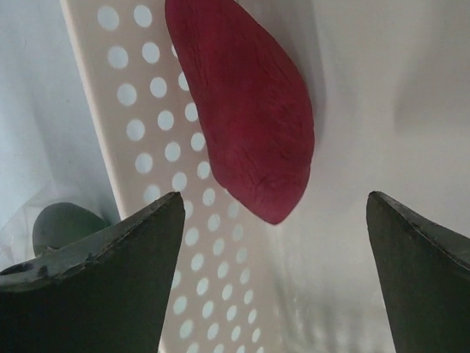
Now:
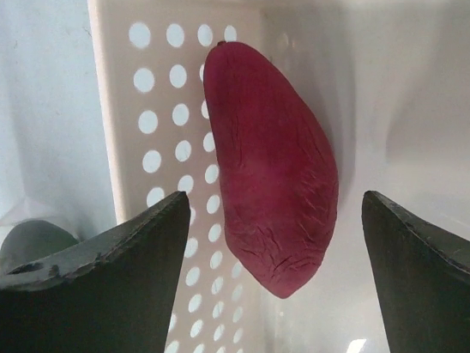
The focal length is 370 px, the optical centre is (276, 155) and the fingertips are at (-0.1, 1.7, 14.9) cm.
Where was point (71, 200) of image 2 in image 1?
[91, 181]
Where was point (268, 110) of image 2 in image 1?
[225, 34]
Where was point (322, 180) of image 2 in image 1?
[288, 98]
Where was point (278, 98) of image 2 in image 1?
[233, 23]
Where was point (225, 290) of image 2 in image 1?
[223, 229]
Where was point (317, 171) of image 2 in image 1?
[282, 89]
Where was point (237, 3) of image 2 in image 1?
out of view
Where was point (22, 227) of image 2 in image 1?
[51, 208]
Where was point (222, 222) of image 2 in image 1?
[207, 158]
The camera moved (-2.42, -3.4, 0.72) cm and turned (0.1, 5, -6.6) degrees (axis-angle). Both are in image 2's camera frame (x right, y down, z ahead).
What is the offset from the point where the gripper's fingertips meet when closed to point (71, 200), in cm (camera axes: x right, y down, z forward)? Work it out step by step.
Match in image 1: (91, 181)
Lens distortion: small
With the camera's turn undone = (91, 181) rotated by (-0.1, -5, 6.6) degrees = (47, 159)
Shift in y = 159 - 200 = -41 px
Pixels from centre = 159 - 155 = 4 px
Depth = (focal length * move down - pixels from centre * move ahead) / shift = (370 * (-3.4) - 4 * 0.72) / (-41) = (-1258 - 2.88) / (-41) = -1260.88 / (-41) = 30.8 cm
Right of the camera ≈ -17.3 cm
Down from the camera ≈ 3.8 cm
From the fingertips = (right, down, depth) - fingertips = (-17.3, 3.8, 30.8) - (-0.1, 1.7, 14.9) = (-17.2, 2.1, 15.9) cm
Between the fingers? no
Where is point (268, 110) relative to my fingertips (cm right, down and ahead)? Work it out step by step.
Match in image 1: (225, 34)
Lens distortion: small
With the camera's turn undone = (225, 34) rotated by (-0.1, -5, 6.6) degrees = (206, 26)
Shift in y = 26 - 110 = -84 px
Pixels from centre = 26 - 155 = -129 px
Depth = (focal length * move down - pixels from centre * move ahead) / shift = (370 * (-3.4) - (-129) * 0.72) / (-84) = (-1258 - (-92.88)) / (-84) = -1165.12 / (-84) = 13.9 cm
Right of the camera = (x - centre x) * depth / focal length = (268 - 276) * 13.9 / 370 = -0.3 cm
Down from the camera = (y - centre y) * depth / focal length = (110 - 155) * 13.9 / 370 = -1.7 cm
From the fingertips = (right, down, depth) - fingertips = (-0.3, -1.7, 13.9) - (-0.1, 1.7, 14.9) = (-0.2, -3.4, -1.0) cm
Between the fingers? no
